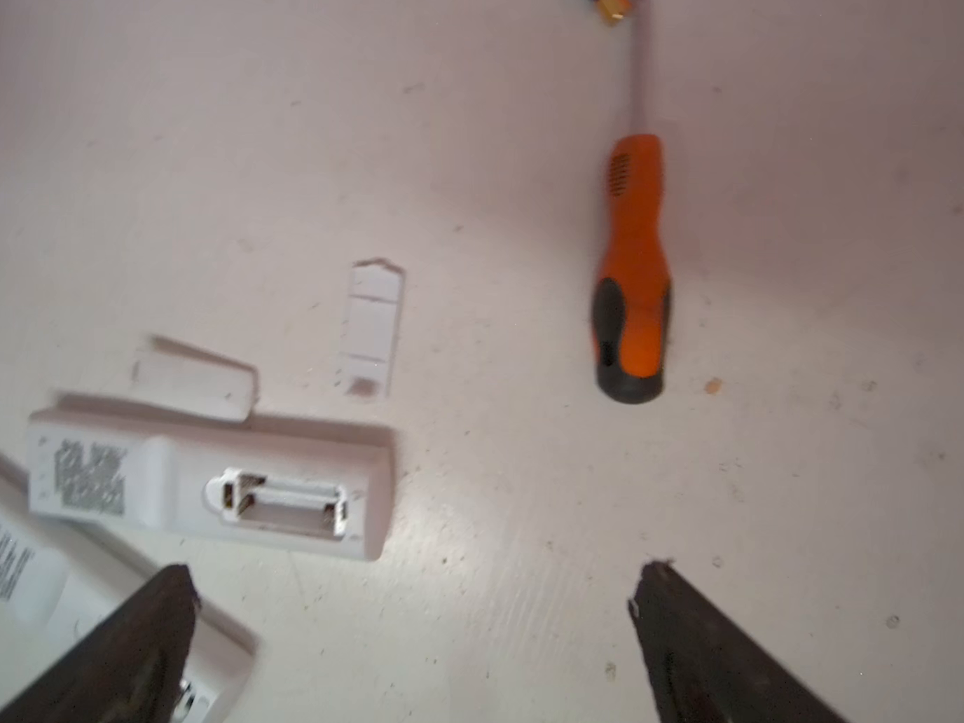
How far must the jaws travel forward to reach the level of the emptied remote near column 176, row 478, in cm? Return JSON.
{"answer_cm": 10.6}
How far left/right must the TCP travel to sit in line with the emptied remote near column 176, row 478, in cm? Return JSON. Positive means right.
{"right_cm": -11.0}
